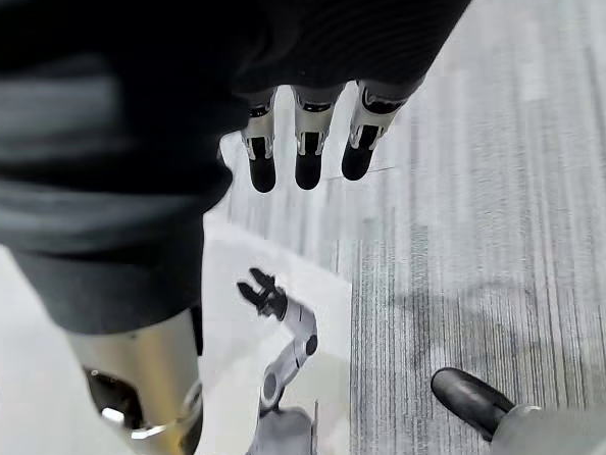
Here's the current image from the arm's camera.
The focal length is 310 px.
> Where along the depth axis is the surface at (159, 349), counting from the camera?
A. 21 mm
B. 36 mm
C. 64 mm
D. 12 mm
C
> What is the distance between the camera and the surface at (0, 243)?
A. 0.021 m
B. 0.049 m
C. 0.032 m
B
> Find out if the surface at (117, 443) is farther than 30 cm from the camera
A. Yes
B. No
B
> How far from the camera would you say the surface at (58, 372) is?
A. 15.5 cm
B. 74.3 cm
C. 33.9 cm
A
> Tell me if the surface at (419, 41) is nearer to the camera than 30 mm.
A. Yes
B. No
B
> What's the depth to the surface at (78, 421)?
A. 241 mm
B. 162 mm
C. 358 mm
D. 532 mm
B
